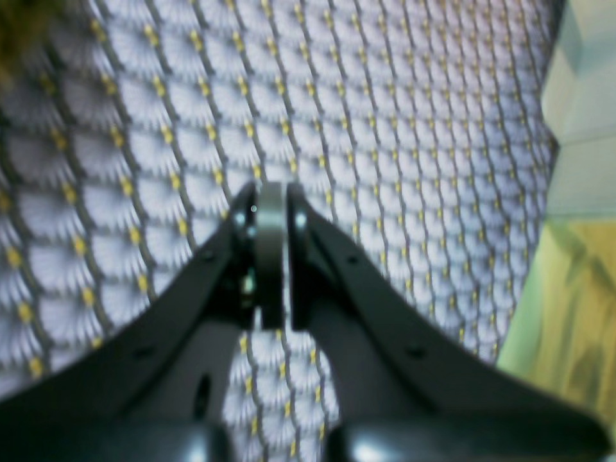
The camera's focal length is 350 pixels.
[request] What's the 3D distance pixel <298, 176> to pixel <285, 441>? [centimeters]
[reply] 19.6 cm
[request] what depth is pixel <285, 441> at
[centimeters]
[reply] 25.9 cm
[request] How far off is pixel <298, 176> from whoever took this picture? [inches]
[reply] 10.2 in
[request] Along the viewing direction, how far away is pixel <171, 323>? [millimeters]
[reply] 63 mm
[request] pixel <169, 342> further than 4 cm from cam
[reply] yes
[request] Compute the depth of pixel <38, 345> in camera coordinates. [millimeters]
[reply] 172 mm
